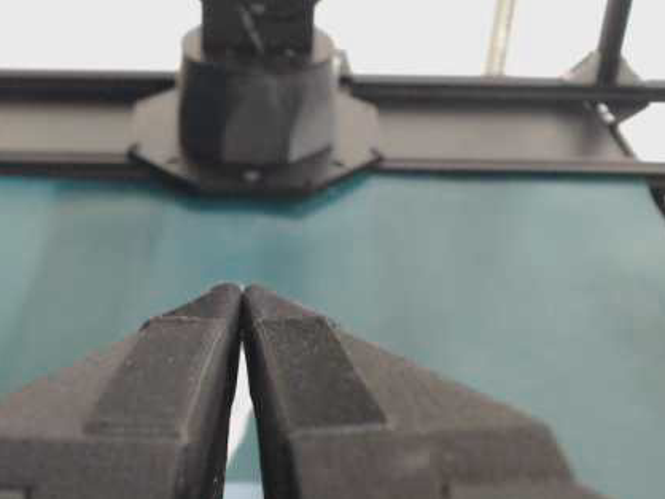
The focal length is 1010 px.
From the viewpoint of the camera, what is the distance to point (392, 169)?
87.0 centimetres

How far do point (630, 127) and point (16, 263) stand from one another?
2.167 feet

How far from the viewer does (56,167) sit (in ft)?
2.798

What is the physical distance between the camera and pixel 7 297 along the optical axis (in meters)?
0.685

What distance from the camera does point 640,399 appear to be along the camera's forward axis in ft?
2.030

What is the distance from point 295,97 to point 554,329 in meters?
0.289

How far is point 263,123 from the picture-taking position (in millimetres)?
826

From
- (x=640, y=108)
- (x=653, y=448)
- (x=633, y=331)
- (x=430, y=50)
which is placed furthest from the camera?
(x=430, y=50)

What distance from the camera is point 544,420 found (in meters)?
0.598

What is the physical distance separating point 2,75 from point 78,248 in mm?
348

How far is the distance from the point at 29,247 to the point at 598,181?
18.57 inches

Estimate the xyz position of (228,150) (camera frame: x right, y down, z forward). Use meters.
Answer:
(-0.086, -0.083, 0.838)

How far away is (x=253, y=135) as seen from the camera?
2.724 ft

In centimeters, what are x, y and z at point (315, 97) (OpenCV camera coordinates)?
(-1.4, -12.6, 84.0)

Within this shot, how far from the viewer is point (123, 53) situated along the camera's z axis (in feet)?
4.651

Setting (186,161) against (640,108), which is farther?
(640,108)

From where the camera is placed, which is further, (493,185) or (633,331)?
(493,185)

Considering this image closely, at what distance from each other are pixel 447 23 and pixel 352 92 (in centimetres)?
48.0

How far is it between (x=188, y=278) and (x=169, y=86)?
1.200 ft

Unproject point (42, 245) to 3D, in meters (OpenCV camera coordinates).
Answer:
(-0.218, -0.003, 0.747)

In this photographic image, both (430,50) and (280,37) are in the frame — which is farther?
(430,50)

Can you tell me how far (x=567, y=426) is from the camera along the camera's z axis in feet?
1.949

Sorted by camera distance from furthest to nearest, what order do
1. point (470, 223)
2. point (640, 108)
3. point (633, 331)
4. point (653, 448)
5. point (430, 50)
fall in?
point (430, 50)
point (640, 108)
point (470, 223)
point (633, 331)
point (653, 448)
